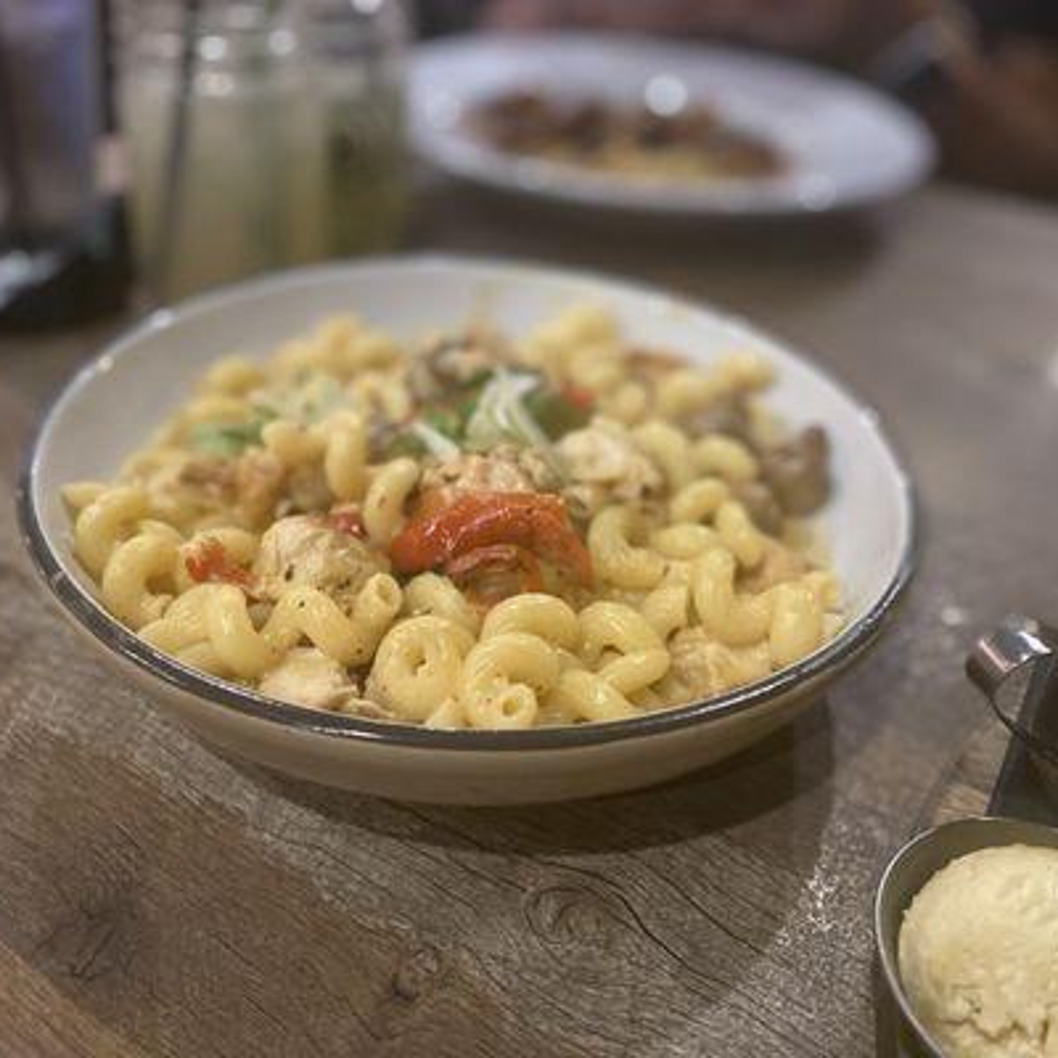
What's the depth of the grilled chicken piece at [313, 559] in this frame? Answer: ~51.0 centimeters
Quick one: depth of the blurred background plate at [638, 70]? Answer: ~100.8 centimeters
How long would a straight line from the blurred background plate at [638, 70] to the roasted red tomato at [493, 530] be? Answer: ~56.1 centimeters
the depth at the spot at pixel [46, 720]? Answer: ~51.5 centimeters
Is the rim of bowl at [413, 731] more remote from the camera than the white plate with food at [464, 527]? Return a boolean. Answer: false
The roasted red tomato at [493, 530] is how far from the camera? Answer: ~51.0 centimeters
